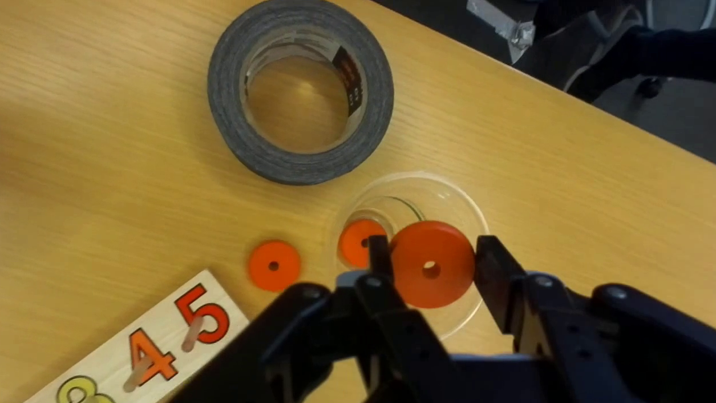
How far does the camera sit from the flat round orange token seen at (411, 262)? Use mm. Digits only. Answer: 167
Out of the spot at pixel (417, 292) and the pale wooden number board seen at (162, 320), which one is the farther away? Answer: pale wooden number board seen at (162, 320)
How do the spot at pixel (41, 40) and the spot at pixel (528, 209) compare, which is closer to the camera? Answer: spot at pixel (41, 40)
Which one is less deep in the scene, the spot at pixel (525, 198) or the spot at pixel (121, 241)? Answer: spot at pixel (121, 241)
If you measured straight from the spot at pixel (121, 241) to the flat round orange token seen at (411, 262) with a ruler, what would you get? Use mm. Digits only. Answer: 223
